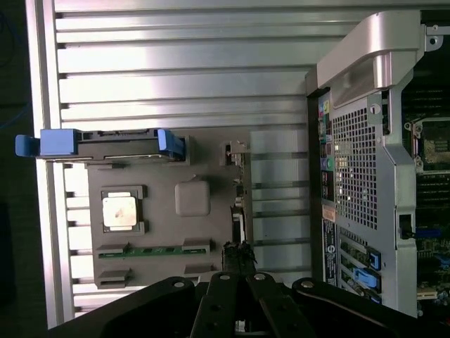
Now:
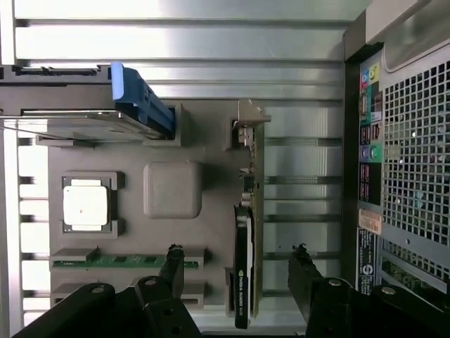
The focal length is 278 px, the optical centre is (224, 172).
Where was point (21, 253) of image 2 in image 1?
[69, 250]
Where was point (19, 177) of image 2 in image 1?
[65, 192]
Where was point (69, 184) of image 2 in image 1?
[107, 196]
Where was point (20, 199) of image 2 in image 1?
[67, 209]
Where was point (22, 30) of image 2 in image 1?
[63, 81]
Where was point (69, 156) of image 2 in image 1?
[104, 175]
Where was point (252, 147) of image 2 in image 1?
[240, 165]
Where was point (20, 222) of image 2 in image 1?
[68, 226]
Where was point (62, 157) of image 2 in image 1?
[99, 176]
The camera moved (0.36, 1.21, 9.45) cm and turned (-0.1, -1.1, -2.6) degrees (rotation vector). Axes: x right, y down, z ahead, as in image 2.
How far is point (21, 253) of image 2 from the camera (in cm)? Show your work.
Same point in image 1: (69, 250)
Lens distortion: small
Corrected for the turn = (69, 250) rotated by (0.1, 1.1, 2.6) degrees = (73, 242)
Shift in x = 73 - 21 = 52 px
Pixels from centre = 73 - 224 = -151 px
Depth = (focal length · move right - pixels from centre · move ahead) / shift = (278 · 0.36 - (-151) · 9.45) / 52 = (100.08 - (-1426.95)) / 52 = 1527.03 / 52 = 29.4 cm
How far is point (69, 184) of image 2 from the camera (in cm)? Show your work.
Same point in image 1: (107, 196)
Lens distortion: small
Corrected for the turn = (107, 196) rotated by (0.1, 1.1, 2.6) degrees = (112, 190)
Shift in x = 112 - 69 = 43 px
Pixels from centre = 112 - 224 = -112 px
Depth = (focal length · move right - pixels from centre · move ahead) / shift = (278 · 0.36 - (-112) · 9.45) / 43 = (100.08 - (-1058.4)) / 43 = 1158.48 / 43 = 26.9 cm
